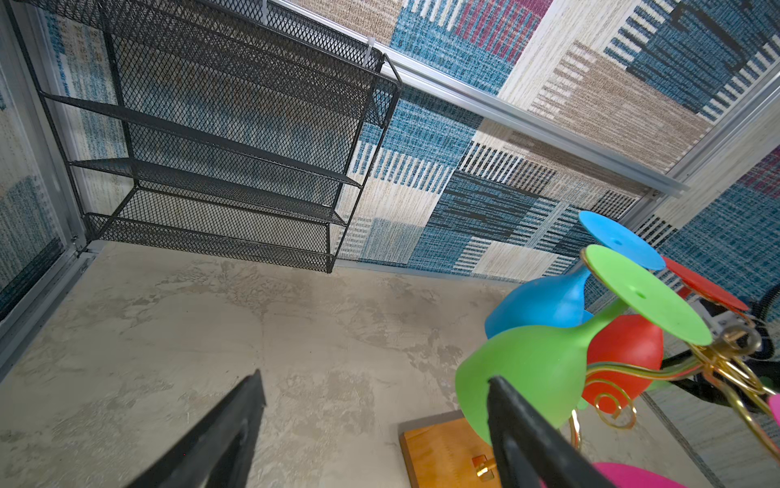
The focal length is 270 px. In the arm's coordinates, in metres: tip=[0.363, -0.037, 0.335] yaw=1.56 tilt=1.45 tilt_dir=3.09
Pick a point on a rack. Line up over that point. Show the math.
Rack: pixel (250, 100)
Going straight down, the gripper lands: below the image
Error right in the image ≈ -0.182 m
Error up in the image ≈ 0.407 m
Image right, in the arm's axes = (cos(yaw), sin(yaw)) = (cos(1.56), sin(1.56)) = (0.011, 1.000)
Image up, in the arm's axes = (-sin(yaw), cos(yaw)) = (-1.000, 0.011)
Move = error right * image right + error up * image up = -0.182 * (0.011, 1.000) + 0.407 * (-1.000, 0.011) = (-0.409, -0.178) m
Goal = tip + move = (0.363, -0.037) + (-0.409, -0.178) = (-0.046, -0.215) m
Distance to move = sqrt((-0.409)^2 + (-0.178)^2) = 0.446 m
Lined up already (within 0.02 m)? 0.446 >= 0.02, so no
